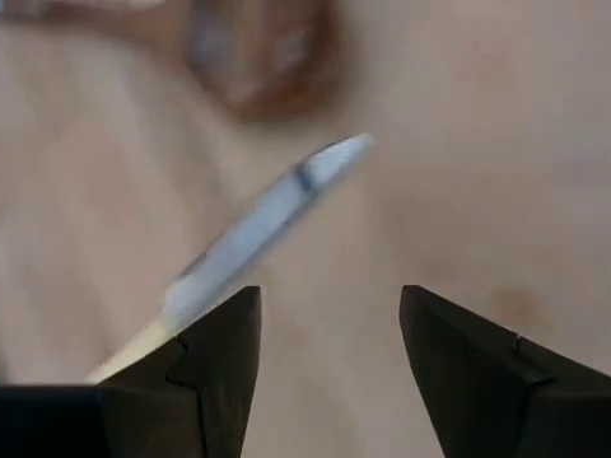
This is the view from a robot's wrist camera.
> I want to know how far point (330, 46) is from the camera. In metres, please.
0.157
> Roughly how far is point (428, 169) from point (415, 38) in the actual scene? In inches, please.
1.8
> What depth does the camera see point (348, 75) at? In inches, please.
6.1
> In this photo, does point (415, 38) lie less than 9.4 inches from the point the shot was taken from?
Yes.
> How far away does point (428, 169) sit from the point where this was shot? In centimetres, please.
14.7
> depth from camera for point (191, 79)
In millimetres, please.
179
